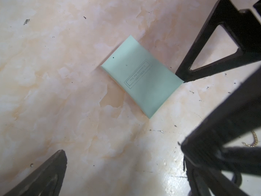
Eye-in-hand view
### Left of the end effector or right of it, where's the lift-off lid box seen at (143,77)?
right

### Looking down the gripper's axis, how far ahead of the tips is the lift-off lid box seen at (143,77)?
~58mm

